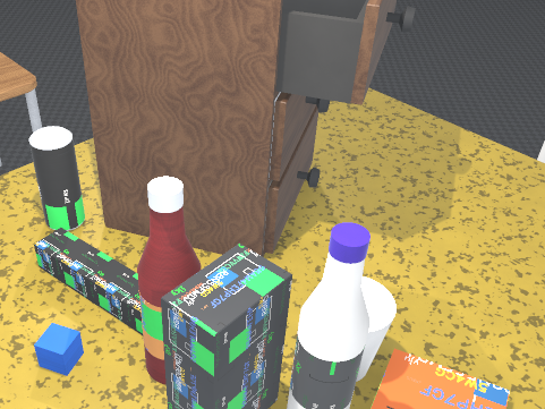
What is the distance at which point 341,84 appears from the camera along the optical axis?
0.664 meters

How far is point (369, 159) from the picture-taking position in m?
1.029

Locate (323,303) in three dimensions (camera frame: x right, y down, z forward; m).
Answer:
(0.042, 0.081, 0.527)

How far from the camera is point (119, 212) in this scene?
828mm

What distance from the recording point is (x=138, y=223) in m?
0.830

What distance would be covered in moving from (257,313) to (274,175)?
256mm

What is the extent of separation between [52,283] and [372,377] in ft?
1.282

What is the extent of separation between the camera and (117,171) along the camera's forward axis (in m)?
0.789

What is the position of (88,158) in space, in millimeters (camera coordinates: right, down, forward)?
(-285, -73, 984)

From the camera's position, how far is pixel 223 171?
746mm

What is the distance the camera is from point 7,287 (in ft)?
2.447

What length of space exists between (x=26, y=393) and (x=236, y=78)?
390 millimetres

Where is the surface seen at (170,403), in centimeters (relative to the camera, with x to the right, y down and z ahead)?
(-9.6, 18.8, 58.7)

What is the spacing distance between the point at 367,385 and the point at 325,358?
0.488ft

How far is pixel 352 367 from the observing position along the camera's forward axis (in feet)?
1.836

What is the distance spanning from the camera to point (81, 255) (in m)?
0.743
